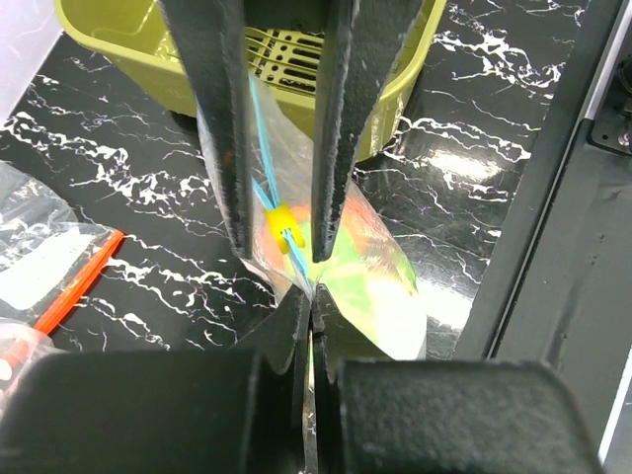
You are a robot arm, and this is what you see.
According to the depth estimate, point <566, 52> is 482 mm from the camera.
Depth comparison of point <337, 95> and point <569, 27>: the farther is point <569, 27>.
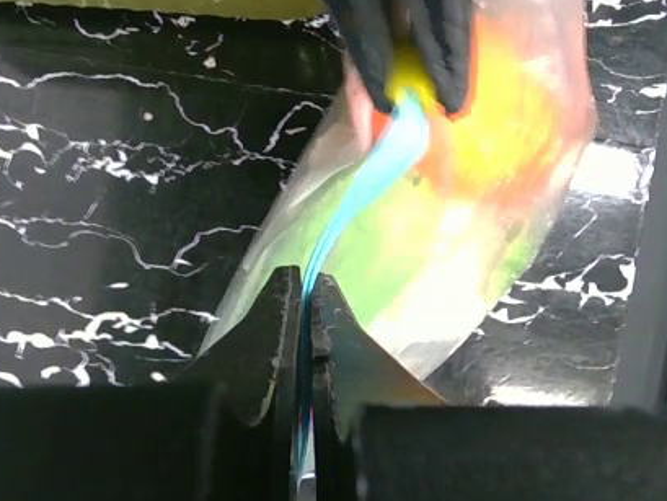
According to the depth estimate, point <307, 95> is 364 mm from the camera.
